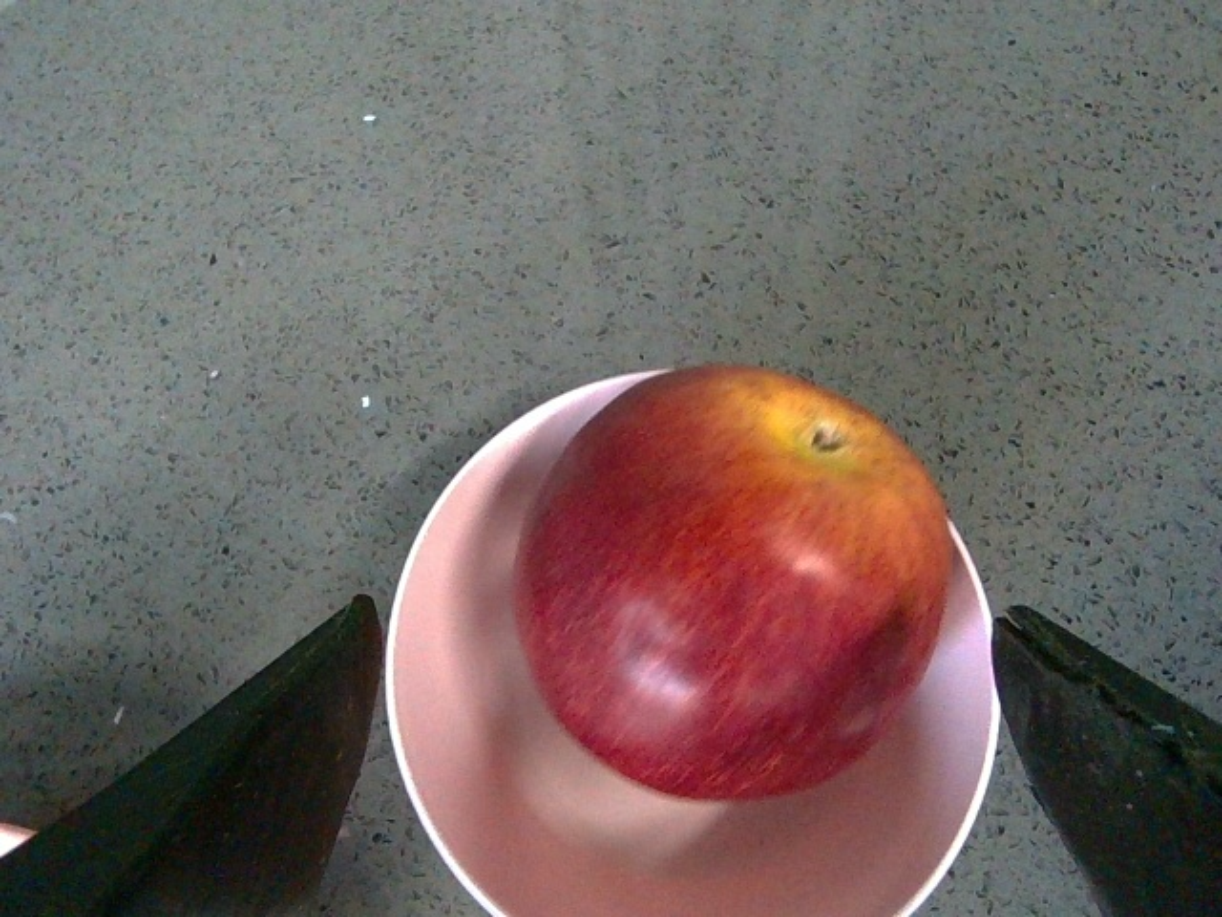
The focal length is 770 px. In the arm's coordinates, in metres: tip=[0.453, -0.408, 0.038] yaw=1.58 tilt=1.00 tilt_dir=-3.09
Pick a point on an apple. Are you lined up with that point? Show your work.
Apple: pixel (737, 579)
Going straight down, the gripper lands at: (673, 650)
Error right in the picture ≈ 0.009 m
Error up in the picture ≈ 0.009 m
Picture right, in the arm's axes = (cos(yaw), sin(yaw)) = (cos(1.58), sin(1.58)) = (-0.009, 1.000)
Picture up, in the arm's axes = (-sin(yaw), cos(yaw)) = (-1.000, -0.009)
Move = error right × picture right + error up × picture up = 0.009 × (-0.009, 1.000) + 0.009 × (-1.000, -0.009) = (-0.009, 0.009) m
New position = tip + move = (0.453, -0.408) + (-0.009, 0.009) = (0.444, -0.399) m
Length of the move = √((-0.009)² + 0.009²) = 0.013 m
Lined up (within 0.02 m)? 0.013 < 0.02, so yes
